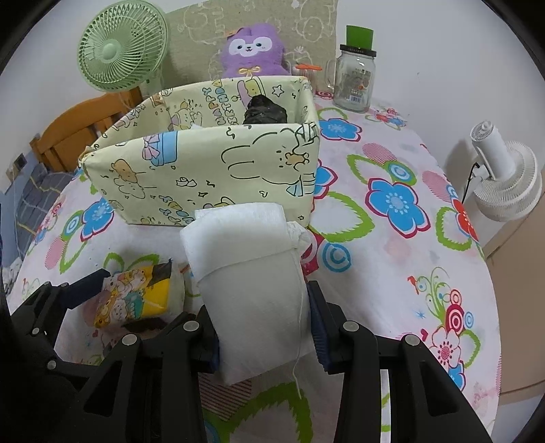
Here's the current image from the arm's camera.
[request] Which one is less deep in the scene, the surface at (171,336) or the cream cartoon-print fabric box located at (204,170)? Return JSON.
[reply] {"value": "surface at (171,336)"}
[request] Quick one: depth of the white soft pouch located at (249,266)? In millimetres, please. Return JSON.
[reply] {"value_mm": 91}
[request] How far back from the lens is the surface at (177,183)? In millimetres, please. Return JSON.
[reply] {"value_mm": 136}
